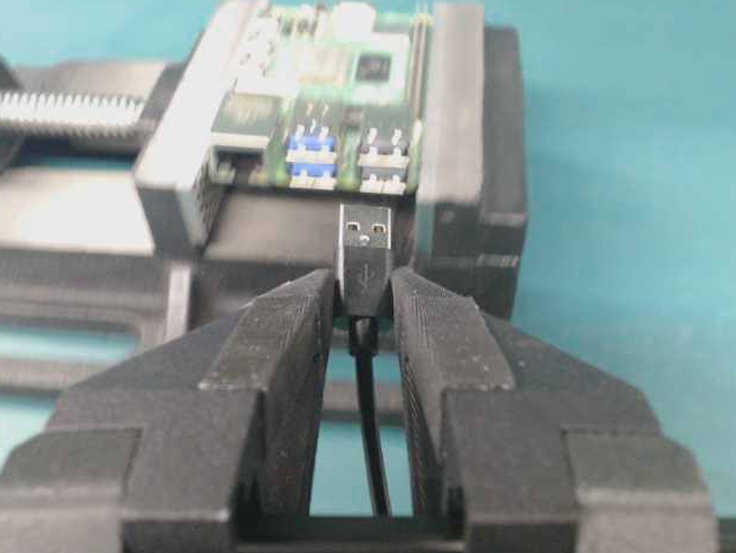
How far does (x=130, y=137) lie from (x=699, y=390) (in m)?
0.187

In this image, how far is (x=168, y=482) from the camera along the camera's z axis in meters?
0.070

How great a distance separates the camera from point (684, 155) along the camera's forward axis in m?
0.289

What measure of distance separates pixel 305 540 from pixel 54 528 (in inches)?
0.91

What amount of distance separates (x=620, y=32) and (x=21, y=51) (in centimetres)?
25.8

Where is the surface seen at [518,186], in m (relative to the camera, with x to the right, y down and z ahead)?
(0.040, -0.024, 0.207)

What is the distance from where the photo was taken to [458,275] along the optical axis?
214 millimetres

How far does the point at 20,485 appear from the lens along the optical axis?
69mm

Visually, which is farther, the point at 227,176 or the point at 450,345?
the point at 227,176

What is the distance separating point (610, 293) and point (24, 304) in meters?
0.178

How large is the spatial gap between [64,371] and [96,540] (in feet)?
0.489

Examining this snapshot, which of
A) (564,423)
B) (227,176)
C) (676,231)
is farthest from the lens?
(676,231)

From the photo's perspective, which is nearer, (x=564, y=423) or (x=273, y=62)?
(x=564, y=423)

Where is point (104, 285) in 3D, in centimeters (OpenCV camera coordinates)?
(-7.5, 0.3, 21.8)

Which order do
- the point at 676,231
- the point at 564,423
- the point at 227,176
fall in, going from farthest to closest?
1. the point at 676,231
2. the point at 227,176
3. the point at 564,423

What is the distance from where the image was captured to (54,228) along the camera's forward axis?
21.4cm

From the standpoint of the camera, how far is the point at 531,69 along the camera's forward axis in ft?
1.061

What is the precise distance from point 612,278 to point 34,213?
0.178 meters

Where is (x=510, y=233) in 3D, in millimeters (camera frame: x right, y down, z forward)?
(38, -11, 203)

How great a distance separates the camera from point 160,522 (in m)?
0.067

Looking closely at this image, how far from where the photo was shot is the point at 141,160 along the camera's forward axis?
19.8 cm

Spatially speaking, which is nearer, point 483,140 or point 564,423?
point 564,423

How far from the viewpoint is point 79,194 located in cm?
22.3
